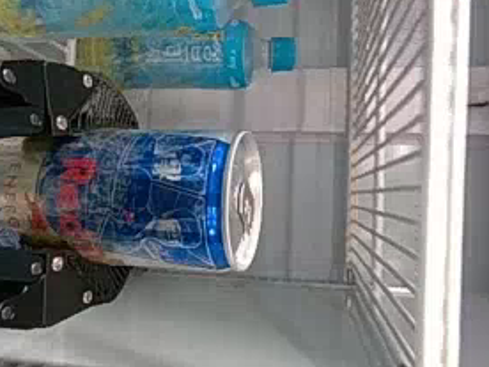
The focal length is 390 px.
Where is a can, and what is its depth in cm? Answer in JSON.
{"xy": [137, 197], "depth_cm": 12.7}
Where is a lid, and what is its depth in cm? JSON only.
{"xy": [241, 185], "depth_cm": 13.9}
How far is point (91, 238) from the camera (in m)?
0.133
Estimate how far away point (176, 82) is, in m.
0.368
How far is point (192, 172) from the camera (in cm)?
12.7
